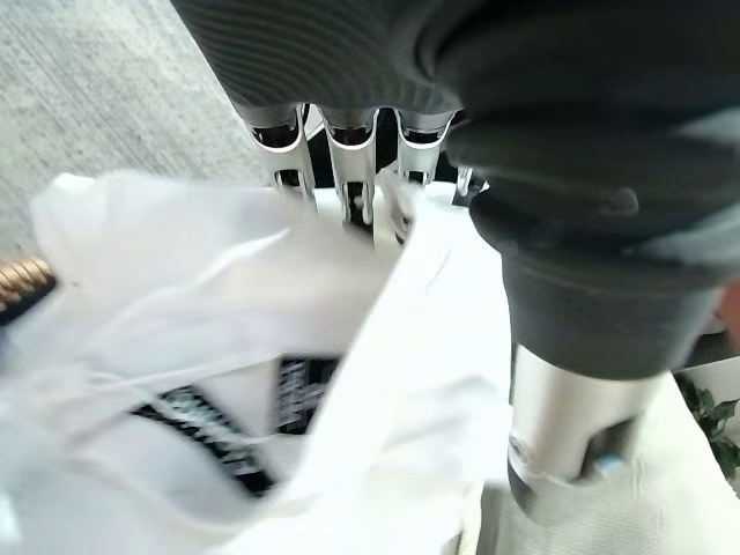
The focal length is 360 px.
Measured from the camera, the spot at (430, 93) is 7 cm away.
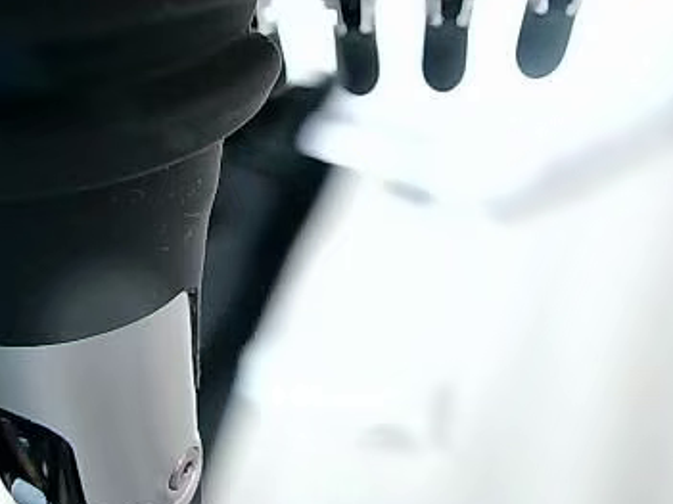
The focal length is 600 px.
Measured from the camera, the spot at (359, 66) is 15 cm away.
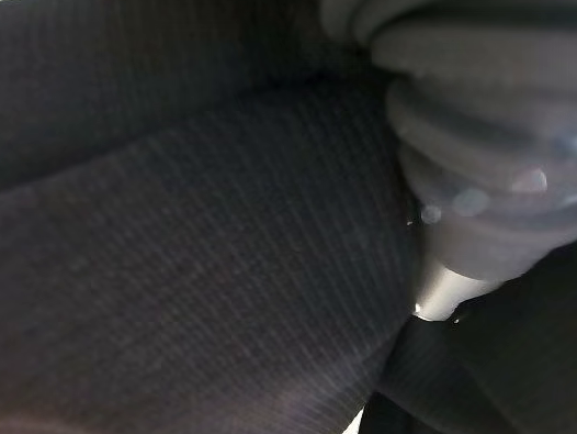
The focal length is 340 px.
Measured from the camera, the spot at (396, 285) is 7 cm away.
